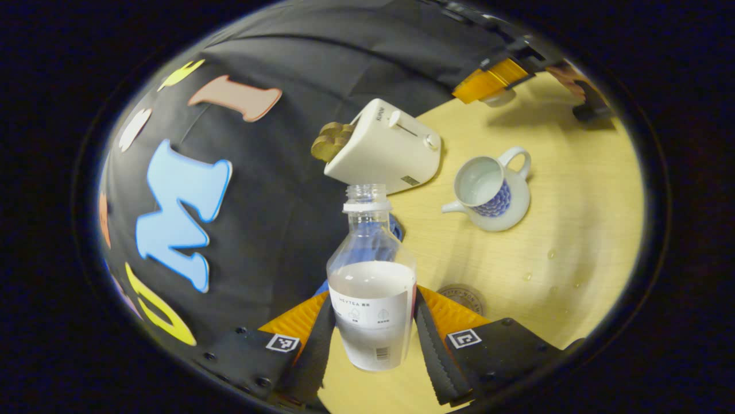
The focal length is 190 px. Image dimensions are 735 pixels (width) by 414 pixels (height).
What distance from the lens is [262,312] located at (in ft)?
1.297

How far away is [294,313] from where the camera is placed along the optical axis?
9.0 centimetres

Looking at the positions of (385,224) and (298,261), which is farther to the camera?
(298,261)

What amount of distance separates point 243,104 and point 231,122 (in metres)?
0.062

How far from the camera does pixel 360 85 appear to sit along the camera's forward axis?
0.431m

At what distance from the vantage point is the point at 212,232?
336mm

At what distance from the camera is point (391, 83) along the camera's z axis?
46.2 centimetres

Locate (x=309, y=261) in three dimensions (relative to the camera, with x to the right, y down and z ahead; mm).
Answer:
(-154, 148, 443)

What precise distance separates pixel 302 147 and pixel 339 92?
215mm

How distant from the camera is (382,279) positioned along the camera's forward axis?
93 millimetres

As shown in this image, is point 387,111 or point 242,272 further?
point 242,272

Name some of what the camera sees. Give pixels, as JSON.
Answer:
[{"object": "desk", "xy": [574, 190]}, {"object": "water bottle", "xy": [372, 287]}, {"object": "open teapot", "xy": [489, 190]}]

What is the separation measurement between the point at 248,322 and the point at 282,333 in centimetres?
55.6

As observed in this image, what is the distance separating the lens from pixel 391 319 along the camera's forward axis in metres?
0.091

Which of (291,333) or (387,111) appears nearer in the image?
(291,333)

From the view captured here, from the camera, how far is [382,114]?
0.262 metres

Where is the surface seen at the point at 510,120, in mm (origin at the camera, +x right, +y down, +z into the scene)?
(243, -176, 204)

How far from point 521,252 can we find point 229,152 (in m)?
0.597
